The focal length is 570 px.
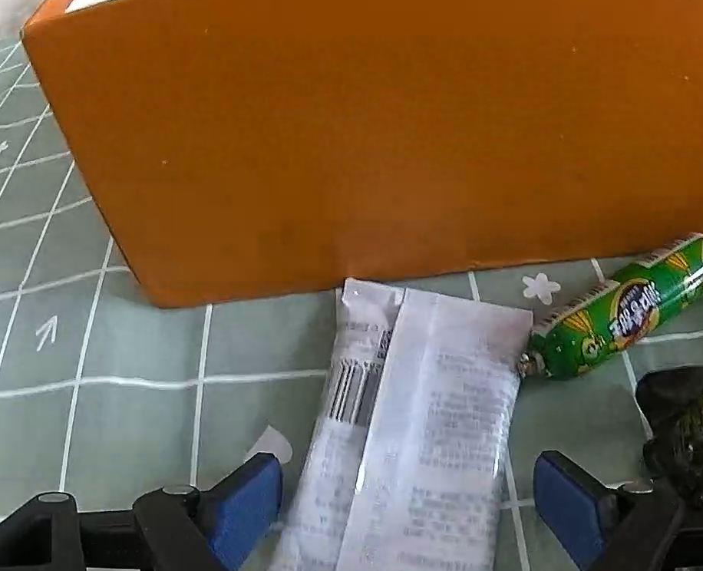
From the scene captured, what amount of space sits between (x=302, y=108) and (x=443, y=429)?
0.312 ft

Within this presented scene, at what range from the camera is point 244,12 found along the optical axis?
0.395 feet

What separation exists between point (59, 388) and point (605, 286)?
190mm

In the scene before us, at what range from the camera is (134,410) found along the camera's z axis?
7.05 inches

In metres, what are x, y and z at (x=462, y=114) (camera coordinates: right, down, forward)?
(0.029, -0.046, 0.148)

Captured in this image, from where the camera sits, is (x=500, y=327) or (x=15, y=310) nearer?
(x=500, y=327)

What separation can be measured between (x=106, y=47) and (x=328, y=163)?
6.9cm

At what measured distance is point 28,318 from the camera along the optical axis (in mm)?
211

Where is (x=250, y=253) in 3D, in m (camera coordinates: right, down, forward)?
(-0.033, -0.010, 0.184)

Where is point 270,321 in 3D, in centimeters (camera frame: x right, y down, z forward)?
(-2.8, 1.2, 19.7)

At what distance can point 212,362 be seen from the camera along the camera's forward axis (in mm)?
189

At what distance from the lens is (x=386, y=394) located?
0.537 feet

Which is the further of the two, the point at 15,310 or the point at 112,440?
the point at 15,310

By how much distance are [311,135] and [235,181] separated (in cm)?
2.7

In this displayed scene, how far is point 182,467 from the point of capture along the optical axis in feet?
0.545

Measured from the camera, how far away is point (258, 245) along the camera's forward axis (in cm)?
18.2

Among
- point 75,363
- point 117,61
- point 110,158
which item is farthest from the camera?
point 75,363

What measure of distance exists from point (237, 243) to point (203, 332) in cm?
3.7

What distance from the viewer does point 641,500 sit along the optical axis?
0.086 m

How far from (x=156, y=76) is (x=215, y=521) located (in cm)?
10.3

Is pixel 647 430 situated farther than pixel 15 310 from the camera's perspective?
No

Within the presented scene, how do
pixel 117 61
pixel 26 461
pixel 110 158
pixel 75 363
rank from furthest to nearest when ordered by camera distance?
pixel 75 363
pixel 26 461
pixel 110 158
pixel 117 61

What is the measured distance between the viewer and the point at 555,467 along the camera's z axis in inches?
4.82
